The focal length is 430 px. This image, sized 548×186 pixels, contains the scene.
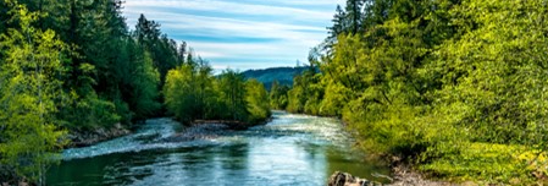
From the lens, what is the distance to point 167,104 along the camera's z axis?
254ft

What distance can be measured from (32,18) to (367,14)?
50.5 meters

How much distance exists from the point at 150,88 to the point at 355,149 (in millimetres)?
45065

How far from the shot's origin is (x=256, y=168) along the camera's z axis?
101ft

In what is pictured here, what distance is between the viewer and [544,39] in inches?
543

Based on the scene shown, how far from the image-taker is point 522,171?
47.7ft

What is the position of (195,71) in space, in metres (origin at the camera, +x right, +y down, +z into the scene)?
(-14.60, -3.84, 75.84)

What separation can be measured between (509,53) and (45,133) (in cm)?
1933

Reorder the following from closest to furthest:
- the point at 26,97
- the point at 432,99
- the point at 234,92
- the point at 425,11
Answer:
the point at 26,97 < the point at 432,99 < the point at 425,11 < the point at 234,92

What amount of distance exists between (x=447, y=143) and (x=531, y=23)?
5378 mm

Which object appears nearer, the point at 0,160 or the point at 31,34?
the point at 0,160

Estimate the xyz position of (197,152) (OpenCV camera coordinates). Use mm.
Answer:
(-7268, 5429, 38366)

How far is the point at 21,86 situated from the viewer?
19573mm

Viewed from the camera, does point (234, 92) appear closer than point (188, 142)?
No

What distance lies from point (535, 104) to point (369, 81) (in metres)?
21.0

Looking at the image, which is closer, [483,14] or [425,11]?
[483,14]

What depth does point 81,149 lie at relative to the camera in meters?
36.8

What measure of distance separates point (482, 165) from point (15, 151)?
1908cm

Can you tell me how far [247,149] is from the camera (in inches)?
1590

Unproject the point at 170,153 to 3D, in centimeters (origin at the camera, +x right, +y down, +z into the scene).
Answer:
(-948, 542, 3712)

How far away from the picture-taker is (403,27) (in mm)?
33729

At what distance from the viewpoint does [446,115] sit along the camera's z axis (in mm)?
17838

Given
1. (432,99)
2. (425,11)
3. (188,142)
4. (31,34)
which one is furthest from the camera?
(188,142)
